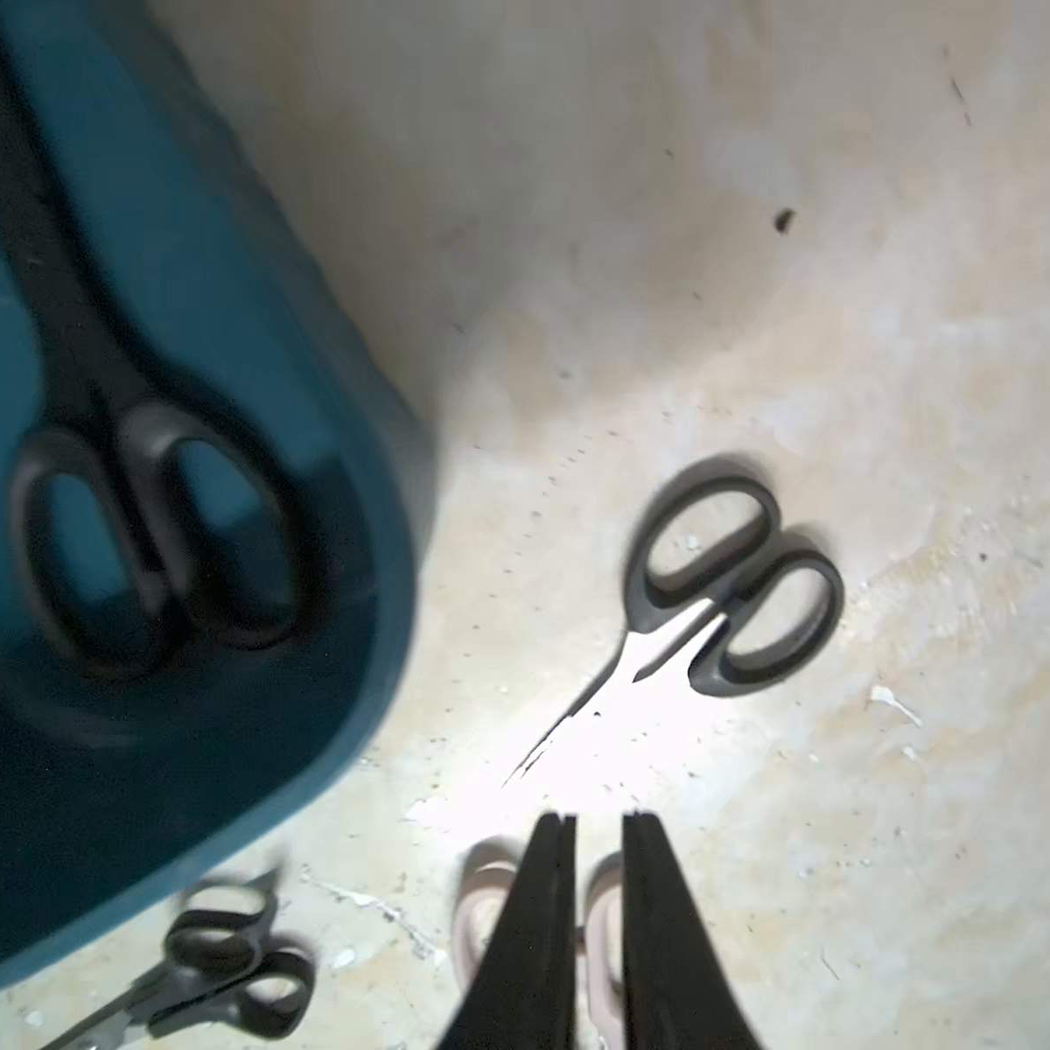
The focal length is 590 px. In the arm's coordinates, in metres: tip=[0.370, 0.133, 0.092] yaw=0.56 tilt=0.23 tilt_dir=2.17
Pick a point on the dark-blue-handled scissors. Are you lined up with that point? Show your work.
Dark-blue-handled scissors: at (111, 435)
Going straight down, the gripper lands at: (591, 636)
Error right in the image ≈ -0.122 m
Error up in the image ≈ 0.055 m
Image right, in the arm's axes = (cos(yaw), sin(yaw)) = (cos(0.56), sin(0.56)) = (0.847, 0.531)
Image up, in the arm's axes = (-sin(yaw), cos(yaw)) = (-0.531, 0.847)
Move = error right × image right + error up × image up = -0.122 × (0.847, 0.531) + 0.055 × (-0.531, 0.847) = (-0.133, -0.018) m
Goal = tip + move = (0.370, 0.133) + (-0.133, -0.018) = (0.237, 0.115) m
Distance to move = √((-0.133)² + (-0.018)²) = 0.134 m
Lined up (within 0.02 m)? 0.134 ≥ 0.02, so no
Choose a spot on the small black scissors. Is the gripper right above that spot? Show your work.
Small black scissors: at (234, 978)
Going straight down, the gripper lands at: (591, 636)
Error right in the image ≈ -0.115 m
Error up in the image ≈ -0.111 m
Image right, in the arm's axes = (cos(yaw), sin(yaw)) = (cos(0.56), sin(0.56)) = (0.847, 0.531)
Image up, in the arm's axes = (-sin(yaw), cos(yaw)) = (-0.531, 0.847)
Move = error right × image right + error up × image up = -0.115 × (0.847, 0.531) + (-0.111) × (-0.531, 0.847) = (-0.038, -0.155) m
Goal = tip + move = (0.370, 0.133) + (-0.038, -0.155) = (0.332, -0.022) m
Distance to move = √((-0.038)² + (-0.155)²) = 0.160 m
Lined up (within 0.02 m)? 0.160 ≥ 0.02, so no
